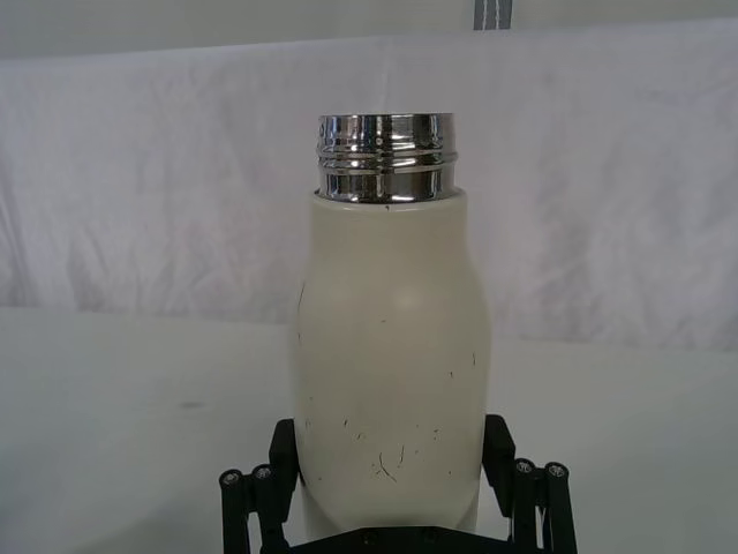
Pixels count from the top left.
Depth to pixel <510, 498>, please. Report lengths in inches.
5.9
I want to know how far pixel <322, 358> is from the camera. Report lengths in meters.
0.136
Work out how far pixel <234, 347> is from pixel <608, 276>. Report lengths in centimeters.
42.2
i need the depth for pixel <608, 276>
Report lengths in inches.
20.1
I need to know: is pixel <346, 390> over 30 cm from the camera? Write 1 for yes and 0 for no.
0
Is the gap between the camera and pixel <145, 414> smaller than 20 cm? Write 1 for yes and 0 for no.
0
